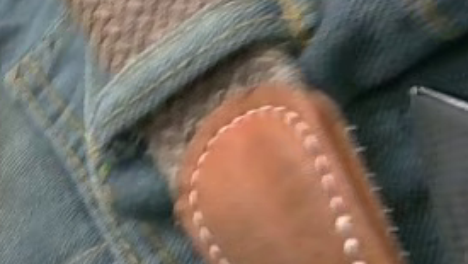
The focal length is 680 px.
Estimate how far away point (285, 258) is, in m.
0.096
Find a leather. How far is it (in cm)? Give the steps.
Position in the image: (279, 210)
Endpoints: (204, 258), (367, 177)
Span in pixels = √((367 - 204)² + (258 - 177)²) = 182 px
True span ≈ 2.8 cm
Distance from the camera = focal length · true span / span in pixels = 680 · 2.8 / 182 = 10.5 cm
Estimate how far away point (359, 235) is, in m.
0.091
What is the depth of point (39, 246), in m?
0.145
